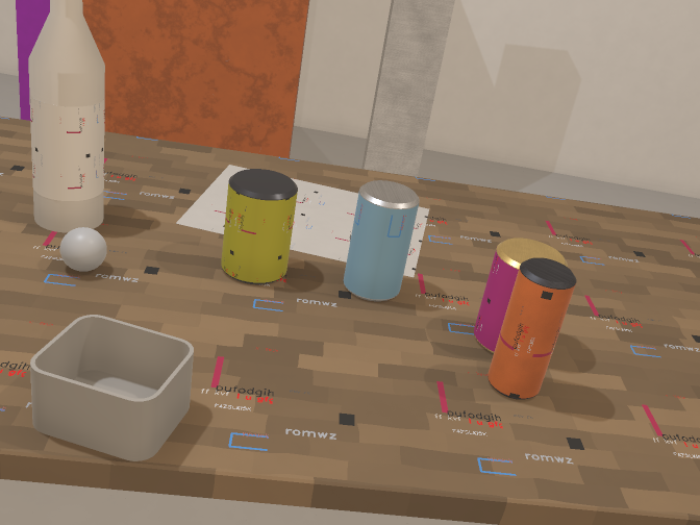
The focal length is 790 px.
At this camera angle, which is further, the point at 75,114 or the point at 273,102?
the point at 273,102

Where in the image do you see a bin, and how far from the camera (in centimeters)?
(115, 370), 69.9 centimeters

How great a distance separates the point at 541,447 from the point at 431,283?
0.282m

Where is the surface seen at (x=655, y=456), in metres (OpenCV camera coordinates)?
(0.282, 0.179, 0.721)

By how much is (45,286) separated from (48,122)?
17.7 cm

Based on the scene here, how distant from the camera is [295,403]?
2.329 feet

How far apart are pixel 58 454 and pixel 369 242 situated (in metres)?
0.377

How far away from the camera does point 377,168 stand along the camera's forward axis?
2.212m

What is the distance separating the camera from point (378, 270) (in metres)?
0.861

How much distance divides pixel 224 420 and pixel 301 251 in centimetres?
32.2

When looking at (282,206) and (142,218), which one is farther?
(142,218)

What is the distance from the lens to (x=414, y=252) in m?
1.004

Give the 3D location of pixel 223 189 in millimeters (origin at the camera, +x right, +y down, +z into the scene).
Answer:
(-171, -100, 1079)

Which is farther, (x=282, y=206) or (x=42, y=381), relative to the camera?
(x=282, y=206)

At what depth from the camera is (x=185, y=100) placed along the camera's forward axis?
1.823 m

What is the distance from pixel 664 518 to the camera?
65.7 centimetres

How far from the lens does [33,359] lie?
616 millimetres

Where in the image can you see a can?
[380,240]

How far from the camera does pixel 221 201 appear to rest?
1.044 m
